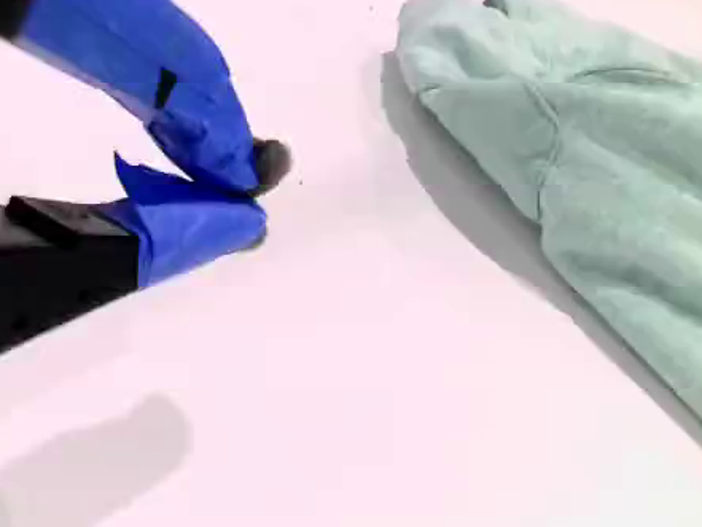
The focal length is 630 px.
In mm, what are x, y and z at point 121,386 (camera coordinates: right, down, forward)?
(-43, 23, 115)

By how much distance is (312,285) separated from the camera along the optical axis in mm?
137

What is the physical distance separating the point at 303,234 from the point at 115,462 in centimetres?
6.6

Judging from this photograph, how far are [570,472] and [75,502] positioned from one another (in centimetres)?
8.1

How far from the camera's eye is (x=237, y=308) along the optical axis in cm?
13.1

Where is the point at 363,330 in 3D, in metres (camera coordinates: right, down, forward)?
(0.002, 0.013, 0.128)

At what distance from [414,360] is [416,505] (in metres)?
0.029

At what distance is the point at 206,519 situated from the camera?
0.099 meters

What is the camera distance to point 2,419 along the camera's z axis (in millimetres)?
109

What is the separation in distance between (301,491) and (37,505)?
4.3cm

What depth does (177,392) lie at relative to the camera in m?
0.115

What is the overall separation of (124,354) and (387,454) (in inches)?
2.12

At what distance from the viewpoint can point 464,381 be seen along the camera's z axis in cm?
12.0

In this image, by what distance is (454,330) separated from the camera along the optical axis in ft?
0.424

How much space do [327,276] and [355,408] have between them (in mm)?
34

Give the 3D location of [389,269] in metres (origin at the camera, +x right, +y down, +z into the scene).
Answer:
(0.008, 0.001, 0.141)

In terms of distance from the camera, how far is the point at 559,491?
10.5 centimetres

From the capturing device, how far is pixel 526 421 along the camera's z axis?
0.376 feet
